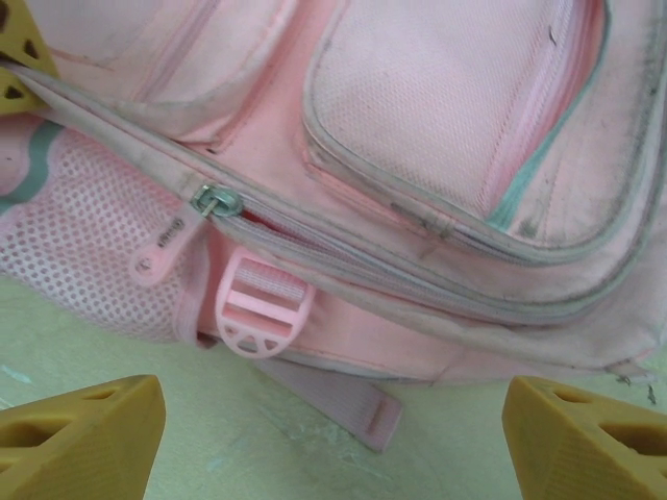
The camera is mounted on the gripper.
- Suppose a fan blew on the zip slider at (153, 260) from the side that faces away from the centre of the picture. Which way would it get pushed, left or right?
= right
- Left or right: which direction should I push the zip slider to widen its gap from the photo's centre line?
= left
